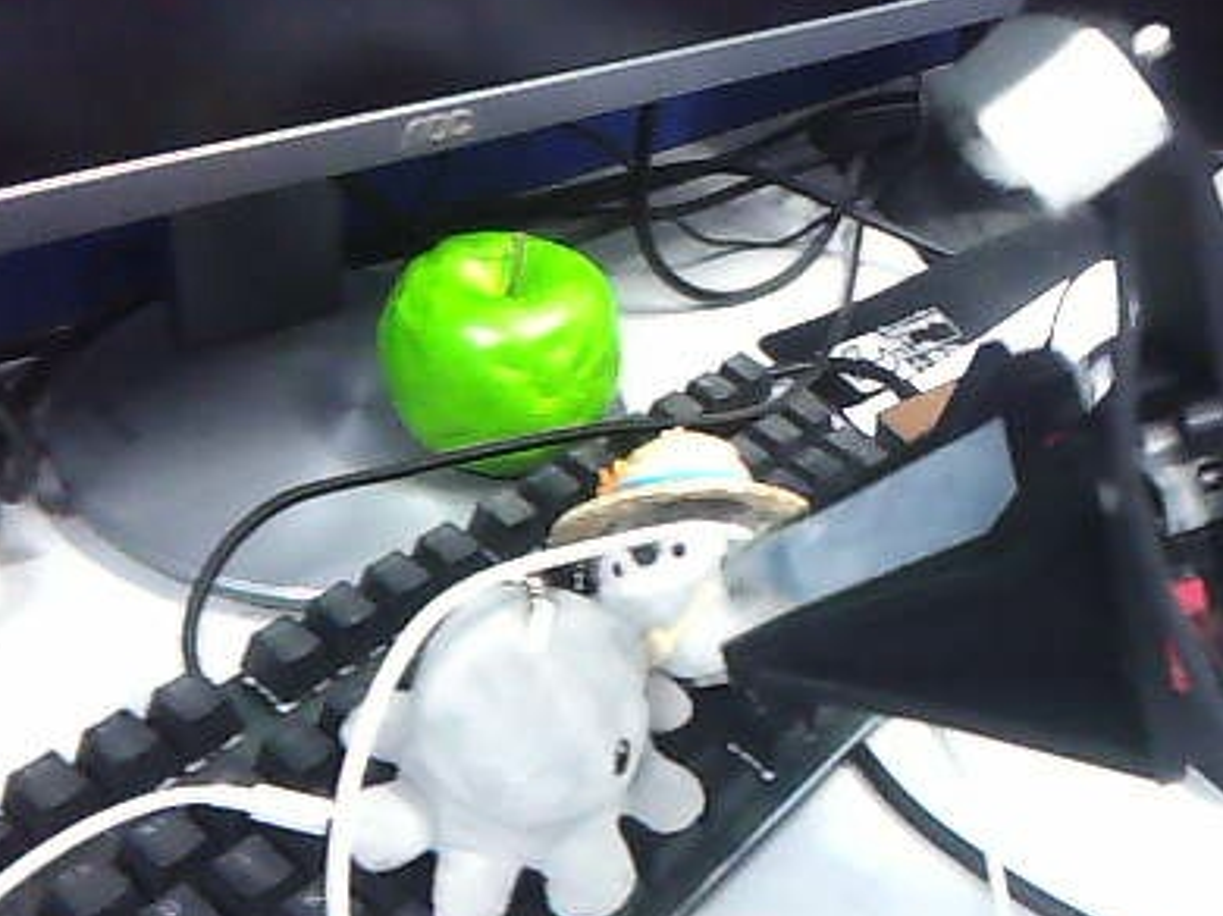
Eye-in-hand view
The dark wedge at (754, 632) vs the green apple at (503, 343), which is nearer the lens?
A. the dark wedge
B. the green apple
A.
Width across the green apple at (503, 343), please.
A. 8 cm
B. 5 cm
A.
